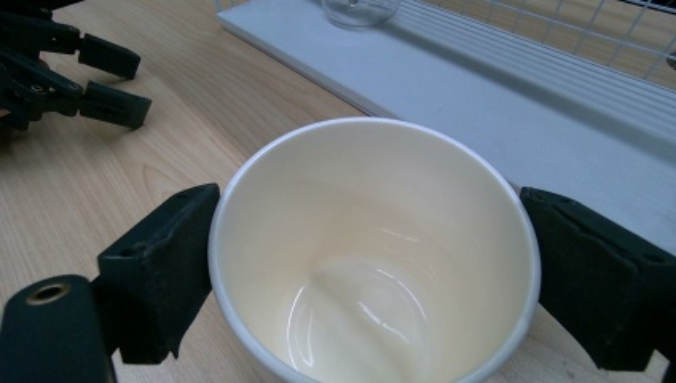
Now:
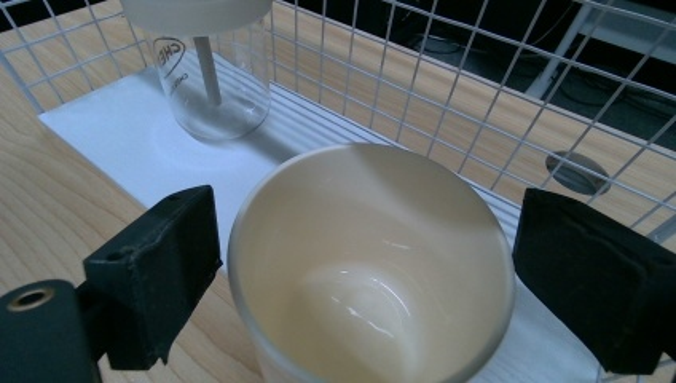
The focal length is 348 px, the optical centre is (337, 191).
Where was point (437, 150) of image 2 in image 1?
[549, 46]
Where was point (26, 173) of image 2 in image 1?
[210, 51]
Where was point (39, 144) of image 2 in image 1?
[215, 35]
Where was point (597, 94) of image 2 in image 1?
out of view
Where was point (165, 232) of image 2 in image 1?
on the gripper
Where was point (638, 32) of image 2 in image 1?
out of view
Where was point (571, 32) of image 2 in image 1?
out of view
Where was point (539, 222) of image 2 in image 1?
on the gripper
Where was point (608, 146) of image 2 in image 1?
out of view
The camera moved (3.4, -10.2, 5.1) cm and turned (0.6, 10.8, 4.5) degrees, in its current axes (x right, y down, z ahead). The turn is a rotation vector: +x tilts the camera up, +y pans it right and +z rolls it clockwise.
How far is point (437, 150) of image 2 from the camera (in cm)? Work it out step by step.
Same point in image 1: (549, 46)
Lens distortion: small
With the camera's turn undone = (549, 46) rotated by (-0.6, -10.8, -4.5) degrees = (456, 50)
Parallax in y = 50 - 150 = -100 px
Pixels from centre = 50 - 191 = -141 px
Depth = (focal length * move down - pixels from centre * move ahead) / parallax = (348 * (-10.2) - (-141) * 5.1) / (-100) = (-3549.6 - (-719.1)) / (-100) = -2830.5 / (-100) = 28.3 cm
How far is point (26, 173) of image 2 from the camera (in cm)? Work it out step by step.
Same point in image 1: (210, 51)
Lens distortion: small
With the camera's turn undone = (210, 51) rotated by (-0.6, -10.8, -4.5) degrees = (118, 56)
Parallax in y = 56 - 173 = -117 px
Pixels from centre = 56 - 191 = -135 px
Depth = (focal length * move down - pixels from centre * move ahead) / parallax = (348 * (-10.2) - (-135) * 5.1) / (-117) = (-3549.6 - (-688.5)) / (-117) = -2861.1 / (-117) = 24.5 cm
